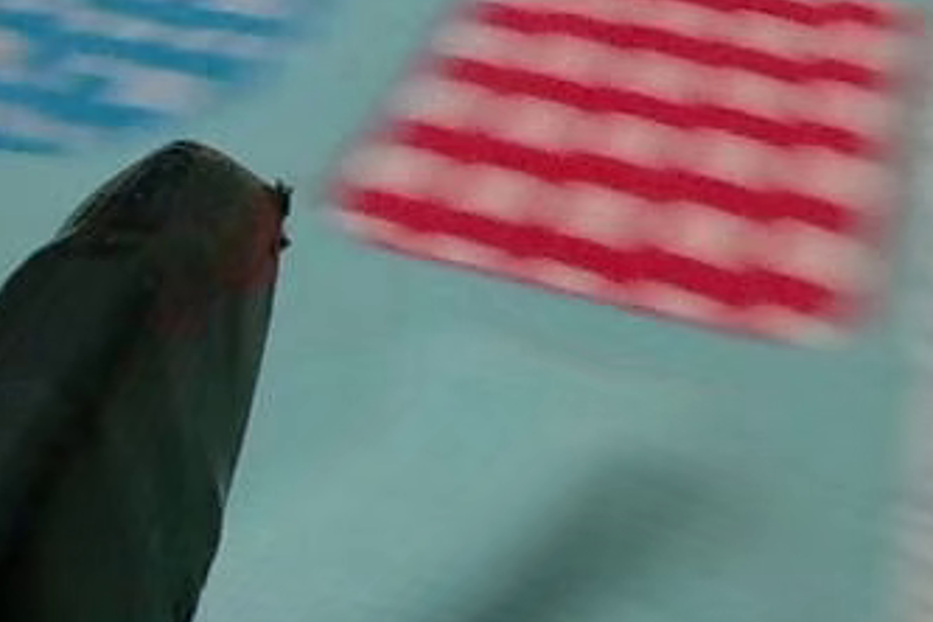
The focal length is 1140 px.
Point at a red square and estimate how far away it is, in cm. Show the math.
Pixel: (643, 135)
Opposite edges: (395, 96), (895, 179)
Size in the image = sqrt((895 - 395)**2 + (179 - 96)**2) = 507 px
Actual size ~ 13.2 cm
Distance from the camera = focal length * actual size / size in the image = 1140 * 13.2 / 507 = 29.7 cm
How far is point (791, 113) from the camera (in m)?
0.301
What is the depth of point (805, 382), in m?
0.230
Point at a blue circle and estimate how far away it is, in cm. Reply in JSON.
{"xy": [102, 23], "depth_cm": 33.5}
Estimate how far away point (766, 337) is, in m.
0.241
